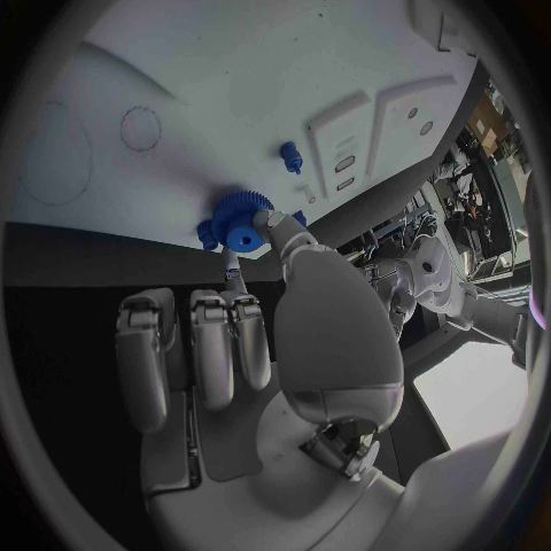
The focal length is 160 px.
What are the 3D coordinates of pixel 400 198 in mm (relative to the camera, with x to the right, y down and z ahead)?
(353, -169, 317)

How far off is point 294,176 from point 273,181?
0.072 ft

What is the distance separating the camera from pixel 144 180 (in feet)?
0.241

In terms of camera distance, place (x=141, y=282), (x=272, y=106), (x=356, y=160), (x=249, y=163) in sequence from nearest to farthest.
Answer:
(x=272, y=106) → (x=249, y=163) → (x=356, y=160) → (x=141, y=282)

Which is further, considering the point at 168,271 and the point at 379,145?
the point at 168,271

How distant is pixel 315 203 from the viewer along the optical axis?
0.659 feet

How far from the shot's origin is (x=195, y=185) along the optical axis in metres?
0.101

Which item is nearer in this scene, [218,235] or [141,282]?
[218,235]

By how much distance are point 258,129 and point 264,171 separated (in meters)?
0.037

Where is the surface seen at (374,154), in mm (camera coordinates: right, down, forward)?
(115, -108, 130)

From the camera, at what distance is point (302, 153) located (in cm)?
11.5

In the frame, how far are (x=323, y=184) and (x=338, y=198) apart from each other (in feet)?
0.153

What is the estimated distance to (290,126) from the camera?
0.291ft

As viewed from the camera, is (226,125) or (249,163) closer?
(226,125)

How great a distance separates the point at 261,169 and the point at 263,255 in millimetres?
204

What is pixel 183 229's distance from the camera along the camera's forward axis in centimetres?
13.5

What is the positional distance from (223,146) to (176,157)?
0.031m

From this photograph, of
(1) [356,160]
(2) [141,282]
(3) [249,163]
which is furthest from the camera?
(2) [141,282]

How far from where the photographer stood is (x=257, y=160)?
4.16 inches

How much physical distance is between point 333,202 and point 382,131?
0.397 ft

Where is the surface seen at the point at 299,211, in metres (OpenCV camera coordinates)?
(0.038, -0.069, 0.203)

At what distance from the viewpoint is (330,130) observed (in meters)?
0.091

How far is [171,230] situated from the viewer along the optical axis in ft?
0.416
